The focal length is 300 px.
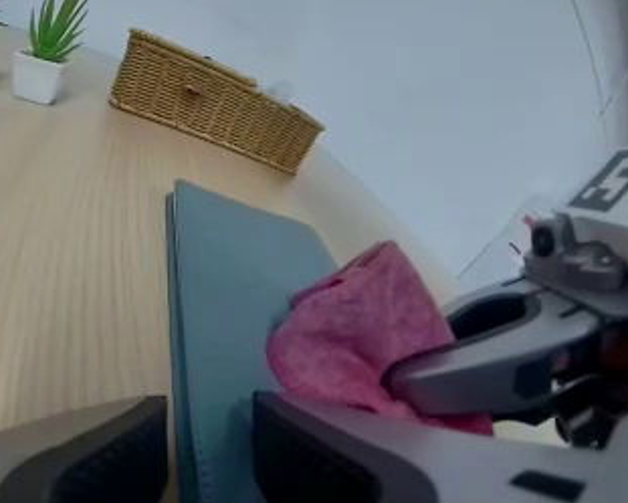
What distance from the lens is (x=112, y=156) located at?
0.211m

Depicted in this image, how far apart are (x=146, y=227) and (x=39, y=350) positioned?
4.30 inches

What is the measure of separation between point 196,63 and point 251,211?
224mm

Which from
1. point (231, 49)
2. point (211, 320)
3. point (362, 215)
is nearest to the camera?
point (211, 320)

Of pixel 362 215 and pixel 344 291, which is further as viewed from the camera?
pixel 362 215

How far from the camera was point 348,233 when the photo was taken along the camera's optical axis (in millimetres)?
421

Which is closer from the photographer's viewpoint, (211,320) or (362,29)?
(211,320)

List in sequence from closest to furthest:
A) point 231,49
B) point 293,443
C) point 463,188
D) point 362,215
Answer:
point 293,443 → point 362,215 → point 231,49 → point 463,188

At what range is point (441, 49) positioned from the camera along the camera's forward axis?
42.07 inches

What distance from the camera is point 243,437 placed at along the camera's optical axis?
0.345 ft

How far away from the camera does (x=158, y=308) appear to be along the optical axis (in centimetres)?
13.4

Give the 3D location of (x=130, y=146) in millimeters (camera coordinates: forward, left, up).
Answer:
(245, 170, 104)

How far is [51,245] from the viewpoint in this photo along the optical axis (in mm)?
114

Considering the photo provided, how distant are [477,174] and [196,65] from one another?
1656 millimetres

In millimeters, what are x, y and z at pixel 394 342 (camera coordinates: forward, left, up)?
(154, -41, -44)

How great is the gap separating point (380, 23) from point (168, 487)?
120.5 cm

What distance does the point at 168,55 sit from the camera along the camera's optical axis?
0.295m

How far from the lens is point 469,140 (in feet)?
4.742

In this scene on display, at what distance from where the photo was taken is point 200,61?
31.9 cm

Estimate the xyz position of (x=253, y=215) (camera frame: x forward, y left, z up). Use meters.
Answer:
(0.254, 0.050, 0.031)

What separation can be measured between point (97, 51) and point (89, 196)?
2.484ft

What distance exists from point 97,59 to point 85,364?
71.3cm
